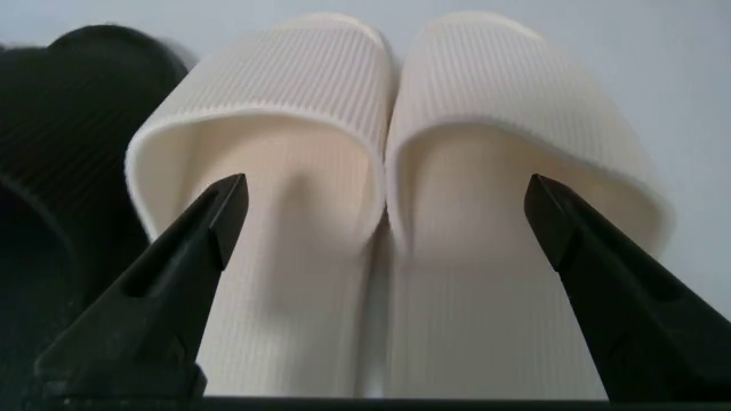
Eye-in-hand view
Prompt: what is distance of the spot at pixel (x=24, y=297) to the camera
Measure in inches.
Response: 5.5 in

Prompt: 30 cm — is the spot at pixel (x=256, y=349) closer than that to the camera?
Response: Yes

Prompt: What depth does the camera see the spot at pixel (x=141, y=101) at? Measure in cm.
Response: 16.0 cm

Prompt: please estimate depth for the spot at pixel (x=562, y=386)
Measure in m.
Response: 0.141 m

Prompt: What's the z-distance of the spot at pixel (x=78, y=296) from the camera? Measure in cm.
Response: 13.4 cm

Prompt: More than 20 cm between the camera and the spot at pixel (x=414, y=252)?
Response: No

